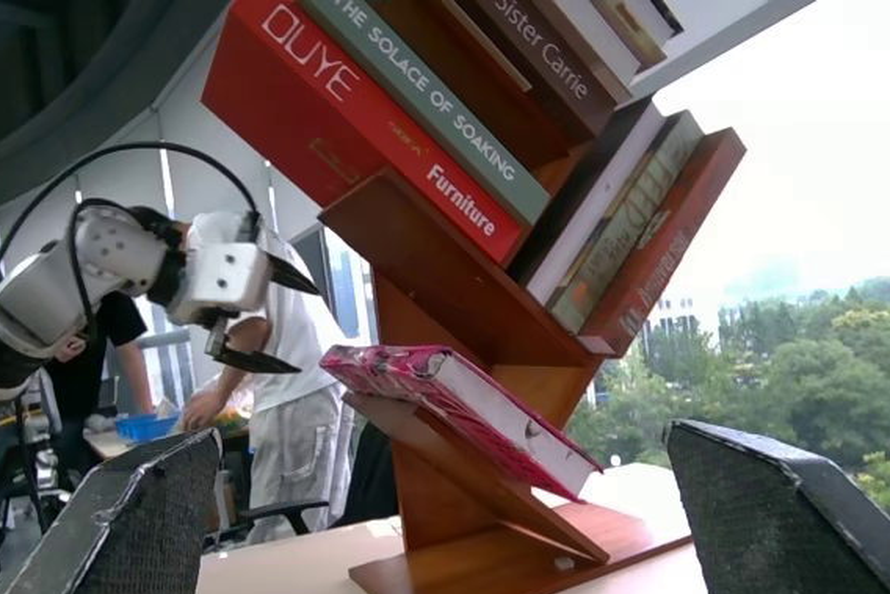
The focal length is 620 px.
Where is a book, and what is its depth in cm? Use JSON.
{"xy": [636, 289], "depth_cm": 43.6}
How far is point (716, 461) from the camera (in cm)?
8.7
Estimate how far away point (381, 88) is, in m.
0.395
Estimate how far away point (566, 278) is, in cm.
45.3
